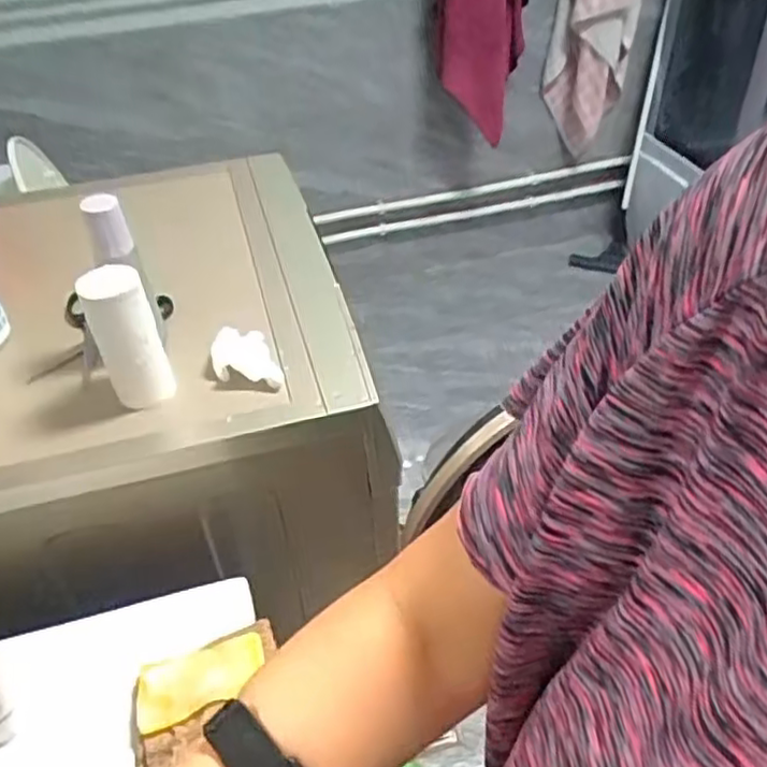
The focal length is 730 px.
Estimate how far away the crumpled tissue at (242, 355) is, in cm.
72.1
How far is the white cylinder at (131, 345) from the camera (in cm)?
65.4
